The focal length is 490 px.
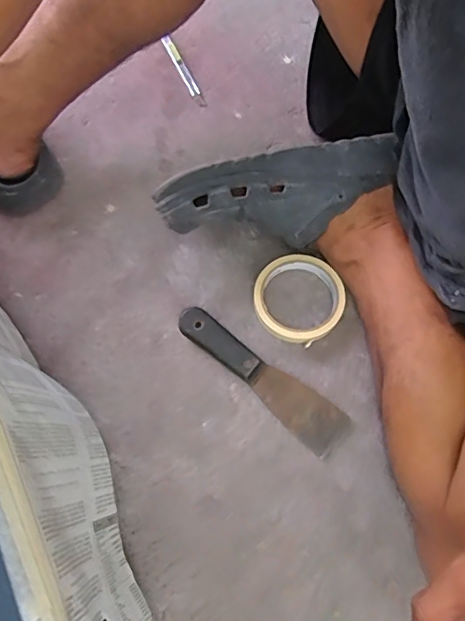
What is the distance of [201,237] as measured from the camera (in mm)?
557

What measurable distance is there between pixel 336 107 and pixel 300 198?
0.709 feet

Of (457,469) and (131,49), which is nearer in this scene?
(457,469)

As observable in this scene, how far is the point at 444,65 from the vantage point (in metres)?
0.276

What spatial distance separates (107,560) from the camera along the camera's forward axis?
388 mm

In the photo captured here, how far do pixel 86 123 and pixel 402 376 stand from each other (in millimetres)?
486

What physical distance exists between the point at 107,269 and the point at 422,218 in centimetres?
33.3

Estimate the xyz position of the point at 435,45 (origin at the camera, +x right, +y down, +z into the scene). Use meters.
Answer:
(0.113, -0.148, 0.274)

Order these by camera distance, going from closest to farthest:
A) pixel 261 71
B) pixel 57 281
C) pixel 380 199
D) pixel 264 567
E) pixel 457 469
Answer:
1. pixel 457 469
2. pixel 264 567
3. pixel 380 199
4. pixel 57 281
5. pixel 261 71

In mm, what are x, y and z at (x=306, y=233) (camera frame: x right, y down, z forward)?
(75, -78, 494)

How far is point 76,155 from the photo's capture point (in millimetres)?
593

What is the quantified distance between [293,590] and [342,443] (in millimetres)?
138

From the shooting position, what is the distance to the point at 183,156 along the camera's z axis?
0.600m

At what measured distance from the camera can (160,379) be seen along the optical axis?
508 mm

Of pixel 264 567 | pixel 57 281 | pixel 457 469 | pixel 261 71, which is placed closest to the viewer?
pixel 457 469

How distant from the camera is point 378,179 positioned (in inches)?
19.03

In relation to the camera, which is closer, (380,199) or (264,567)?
(264,567)

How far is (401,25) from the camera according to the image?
0.310m

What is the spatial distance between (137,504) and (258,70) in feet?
1.786

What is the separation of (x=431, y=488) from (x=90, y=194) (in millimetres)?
466

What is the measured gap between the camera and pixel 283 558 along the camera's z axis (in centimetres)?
45.0

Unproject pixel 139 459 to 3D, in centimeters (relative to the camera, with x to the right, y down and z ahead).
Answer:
(-9.1, 14.6, 48.1)

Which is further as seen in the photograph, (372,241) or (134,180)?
(134,180)
